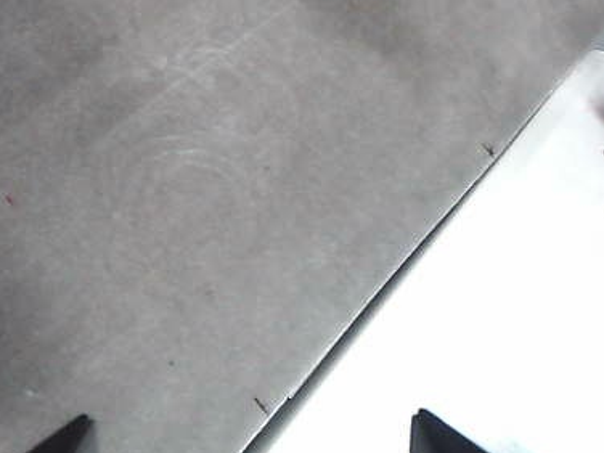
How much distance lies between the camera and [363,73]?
419 millimetres

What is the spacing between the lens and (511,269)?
1.401ft

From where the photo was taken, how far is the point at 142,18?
359 millimetres

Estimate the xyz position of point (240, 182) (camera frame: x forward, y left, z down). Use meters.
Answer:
(0.356, 0.030, -0.022)

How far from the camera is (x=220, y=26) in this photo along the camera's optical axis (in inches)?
15.00

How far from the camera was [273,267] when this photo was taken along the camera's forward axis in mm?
350

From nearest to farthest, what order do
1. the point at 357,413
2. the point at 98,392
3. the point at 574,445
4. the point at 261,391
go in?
the point at 98,392
the point at 261,391
the point at 357,413
the point at 574,445

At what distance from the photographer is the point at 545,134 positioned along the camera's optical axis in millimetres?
478

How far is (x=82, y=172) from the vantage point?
0.32 m

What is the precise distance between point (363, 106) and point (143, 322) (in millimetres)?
179

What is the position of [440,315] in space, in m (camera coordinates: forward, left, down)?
(0.392, -0.074, 0.048)

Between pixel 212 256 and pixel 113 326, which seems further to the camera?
pixel 212 256

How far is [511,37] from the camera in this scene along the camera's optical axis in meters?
0.49

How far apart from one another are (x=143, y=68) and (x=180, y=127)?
0.110ft

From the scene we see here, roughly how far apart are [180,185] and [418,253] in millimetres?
138

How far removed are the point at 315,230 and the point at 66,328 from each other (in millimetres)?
134

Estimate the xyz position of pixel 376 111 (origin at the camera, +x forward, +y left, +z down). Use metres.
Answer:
(0.415, -0.041, -0.064)

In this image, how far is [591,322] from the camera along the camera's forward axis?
1.454 ft

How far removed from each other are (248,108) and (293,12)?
0.07m

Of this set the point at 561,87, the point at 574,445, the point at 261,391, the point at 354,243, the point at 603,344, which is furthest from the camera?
the point at 561,87

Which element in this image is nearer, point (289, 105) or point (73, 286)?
point (73, 286)

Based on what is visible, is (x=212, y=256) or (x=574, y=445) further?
(x=574, y=445)

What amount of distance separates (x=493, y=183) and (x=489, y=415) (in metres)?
0.14
